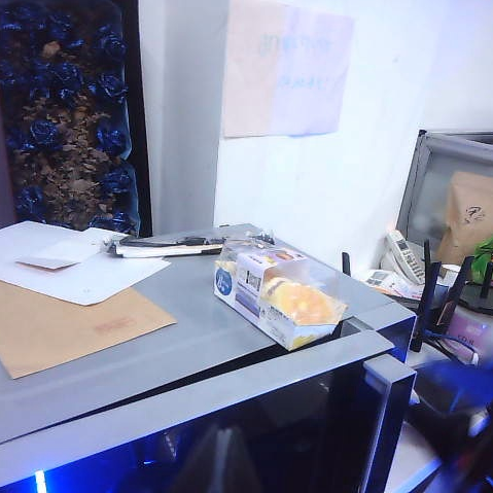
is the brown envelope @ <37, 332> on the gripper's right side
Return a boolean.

false

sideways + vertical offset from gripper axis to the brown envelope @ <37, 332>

left: 18.8 cm and down: 17.6 cm

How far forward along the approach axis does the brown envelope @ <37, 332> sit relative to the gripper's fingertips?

~24.5 cm

